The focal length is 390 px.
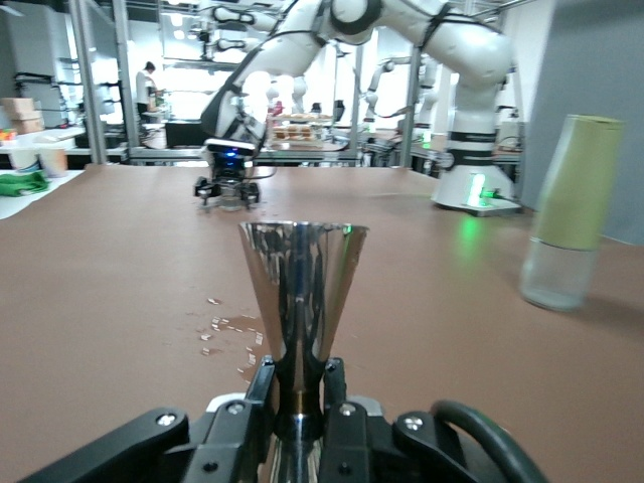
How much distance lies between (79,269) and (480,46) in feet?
2.826

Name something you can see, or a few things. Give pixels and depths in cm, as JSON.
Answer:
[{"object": "steel jigger", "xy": [302, 302], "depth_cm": 12.6}]

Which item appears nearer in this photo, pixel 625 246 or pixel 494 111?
pixel 625 246

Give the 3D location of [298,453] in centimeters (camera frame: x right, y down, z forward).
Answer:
(-0.9, 6.9, 13.0)

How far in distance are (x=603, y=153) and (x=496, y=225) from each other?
0.438 metres

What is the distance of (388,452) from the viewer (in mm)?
108

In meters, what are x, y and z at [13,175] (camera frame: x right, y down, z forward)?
(-0.833, -0.188, 1.034)

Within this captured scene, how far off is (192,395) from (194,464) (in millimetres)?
251

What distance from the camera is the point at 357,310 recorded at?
470 millimetres

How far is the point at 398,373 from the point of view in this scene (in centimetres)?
36.1

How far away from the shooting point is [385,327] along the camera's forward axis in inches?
17.22

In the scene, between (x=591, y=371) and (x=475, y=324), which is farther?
(x=475, y=324)

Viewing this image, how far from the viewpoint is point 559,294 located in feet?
1.601

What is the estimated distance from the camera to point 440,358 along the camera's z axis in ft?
1.267

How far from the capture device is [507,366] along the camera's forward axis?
37.9 centimetres

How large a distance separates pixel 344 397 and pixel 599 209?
0.452 m

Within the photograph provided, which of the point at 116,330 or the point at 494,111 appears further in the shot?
the point at 494,111

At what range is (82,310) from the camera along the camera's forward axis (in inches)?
17.24
